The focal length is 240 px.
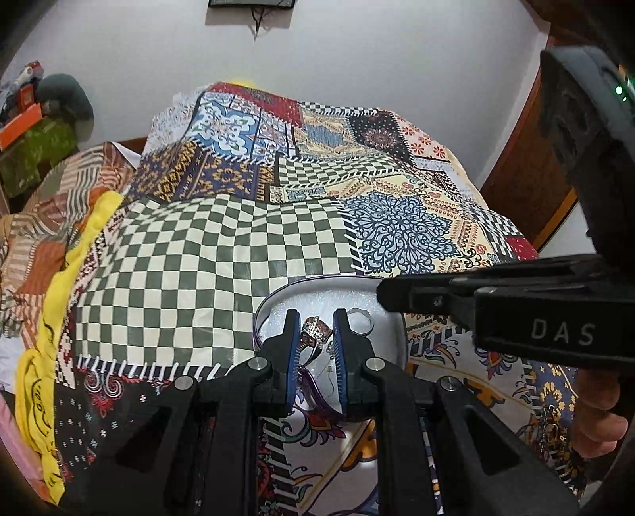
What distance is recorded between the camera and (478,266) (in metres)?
0.203

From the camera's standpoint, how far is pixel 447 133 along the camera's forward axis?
4.707 ft

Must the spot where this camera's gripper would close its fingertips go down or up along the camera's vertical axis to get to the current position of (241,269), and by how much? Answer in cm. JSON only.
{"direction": "up", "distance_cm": 2.3}

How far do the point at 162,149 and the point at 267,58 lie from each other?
985 millimetres

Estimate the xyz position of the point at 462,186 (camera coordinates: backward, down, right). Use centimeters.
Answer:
(-51.7, -17.4, 36.4)

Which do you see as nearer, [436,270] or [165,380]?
[165,380]

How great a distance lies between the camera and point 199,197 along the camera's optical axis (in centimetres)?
24.9

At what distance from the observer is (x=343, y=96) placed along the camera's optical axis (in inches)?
45.19

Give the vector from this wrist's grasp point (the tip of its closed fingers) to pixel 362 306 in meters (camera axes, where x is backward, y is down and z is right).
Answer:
(-0.034, 0.000, 0.031)

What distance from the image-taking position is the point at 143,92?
0.799 meters

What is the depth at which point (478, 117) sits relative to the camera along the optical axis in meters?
1.327

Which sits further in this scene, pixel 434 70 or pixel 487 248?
pixel 434 70

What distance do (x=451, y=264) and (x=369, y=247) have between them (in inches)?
3.34

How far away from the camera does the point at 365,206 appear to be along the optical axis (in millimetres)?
253

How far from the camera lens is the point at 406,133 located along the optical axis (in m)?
0.596

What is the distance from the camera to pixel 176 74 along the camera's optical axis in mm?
804

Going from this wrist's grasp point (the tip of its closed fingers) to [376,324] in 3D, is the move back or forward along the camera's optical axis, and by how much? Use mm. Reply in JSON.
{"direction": "forward", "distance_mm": 26}

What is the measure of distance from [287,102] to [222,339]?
2.196 ft

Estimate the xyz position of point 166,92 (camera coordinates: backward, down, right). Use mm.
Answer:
(-860, -838, -781)

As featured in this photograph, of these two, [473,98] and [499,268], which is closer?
[499,268]

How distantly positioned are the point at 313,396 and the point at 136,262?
167mm

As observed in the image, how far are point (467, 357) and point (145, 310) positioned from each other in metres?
0.240

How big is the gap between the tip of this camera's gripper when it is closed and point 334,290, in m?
0.041

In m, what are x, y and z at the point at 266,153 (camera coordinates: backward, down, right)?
(-0.377, -0.172, -0.086)

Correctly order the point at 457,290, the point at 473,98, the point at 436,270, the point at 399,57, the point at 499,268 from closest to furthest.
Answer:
1. the point at 457,290
2. the point at 499,268
3. the point at 436,270
4. the point at 399,57
5. the point at 473,98

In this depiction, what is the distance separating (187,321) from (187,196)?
0.551 feet

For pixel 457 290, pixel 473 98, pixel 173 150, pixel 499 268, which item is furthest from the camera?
pixel 473 98
